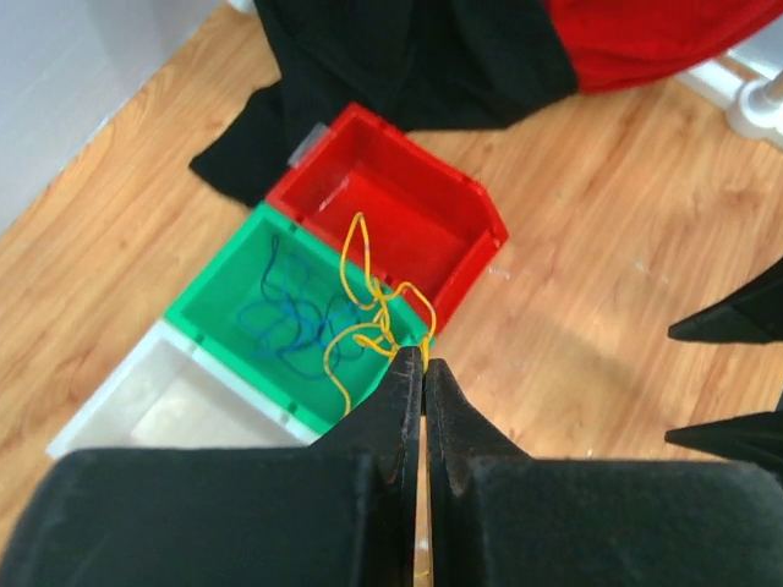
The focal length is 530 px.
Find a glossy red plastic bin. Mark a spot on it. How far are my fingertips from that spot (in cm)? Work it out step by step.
Where the fingertips would meet: at (423, 364), depth ≈ 14.9 cm
Glossy red plastic bin: at (365, 171), depth ≈ 52.2 cm
Forward = object depth - fingertip depth = 52.2 - 14.9 = 37.3 cm
Right of the fingertips ≈ -6.0 cm
Down from the fingertips ≈ -14.4 cm
Distance = √(forward² + right² + down²) = √(37.3² + (-6.0)² + (-14.4)²) = 40.4 cm
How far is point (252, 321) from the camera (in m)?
0.480
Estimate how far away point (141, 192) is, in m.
0.509
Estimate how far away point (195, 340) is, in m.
0.398
